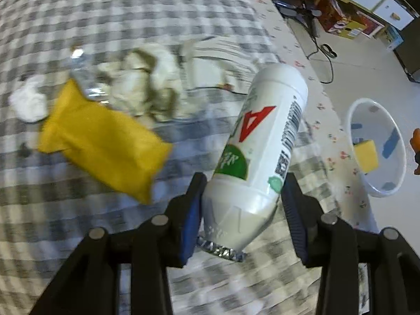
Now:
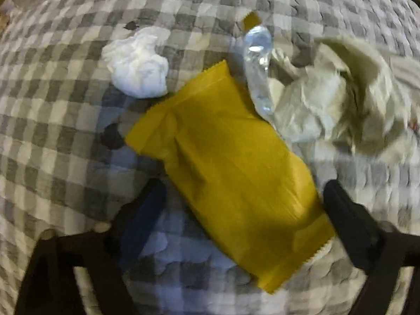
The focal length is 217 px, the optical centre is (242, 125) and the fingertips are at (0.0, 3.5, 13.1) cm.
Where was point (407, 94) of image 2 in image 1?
[214, 65]
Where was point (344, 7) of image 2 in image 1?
[165, 16]
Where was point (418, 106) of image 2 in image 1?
[228, 71]
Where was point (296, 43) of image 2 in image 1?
[121, 58]
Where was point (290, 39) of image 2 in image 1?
[117, 56]
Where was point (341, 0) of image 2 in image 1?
[164, 11]
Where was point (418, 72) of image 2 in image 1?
[225, 46]
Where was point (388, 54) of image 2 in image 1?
[194, 41]
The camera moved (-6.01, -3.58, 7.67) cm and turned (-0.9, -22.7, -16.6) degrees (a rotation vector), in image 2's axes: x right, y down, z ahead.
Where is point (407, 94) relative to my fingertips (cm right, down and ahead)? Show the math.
Same point in image 1: (214, 65)
Lens distortion: too large to triangulate
Estimated depth ≈ 14.1 cm
Right of the camera ≈ 13.7 cm
Down from the camera ≈ -2.6 cm
From the fingertips = (right, down, depth) - fingertips = (13.7, -2.6, 14.1) - (0.0, 3.5, 13.1) = (13.7, -6.1, 1.0) cm
Between the fingers? no
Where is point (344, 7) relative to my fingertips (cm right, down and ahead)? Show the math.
Same point in image 1: (165, 16)
Lens distortion: too large to triangulate
Estimated depth ≈ 18.0 cm
Right of the camera ≈ 10.4 cm
Down from the camera ≈ -12.0 cm
From the fingertips = (right, down, depth) - fingertips = (10.4, -12.0, 18.0) - (0.0, 3.5, 13.1) = (10.4, -15.5, 4.9) cm
Between the fingers? no
